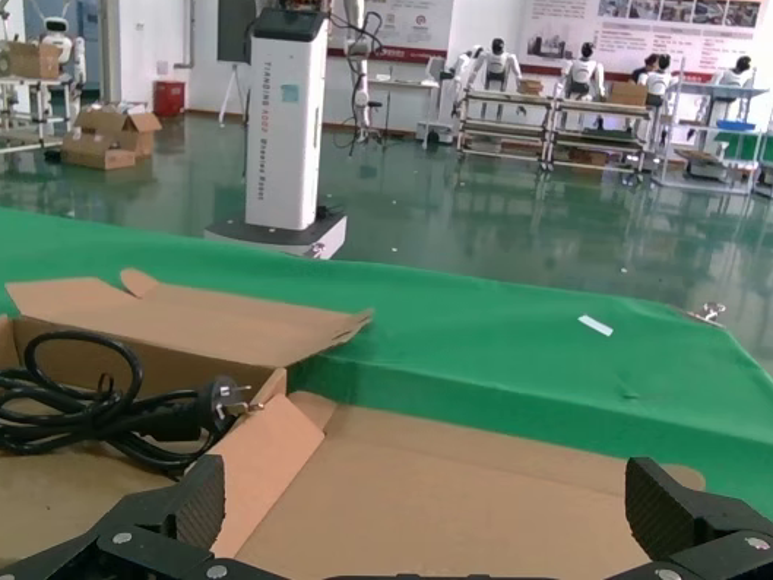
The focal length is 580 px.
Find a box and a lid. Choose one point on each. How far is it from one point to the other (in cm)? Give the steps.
Box: at (623, 94), depth ~ 562.7 cm
Lid: at (221, 325), depth ~ 55.5 cm
Difference across the image ~ 293.0 cm
Depth difference = 562.7 - 55.5 = 507.2 cm
Total distance = sqrt(difference across the image**2 + depth difference**2) = sqrt(293.0**2 + 507.2**2) = 585.7 cm
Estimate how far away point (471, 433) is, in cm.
45.8
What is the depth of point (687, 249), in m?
3.743
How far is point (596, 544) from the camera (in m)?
0.346
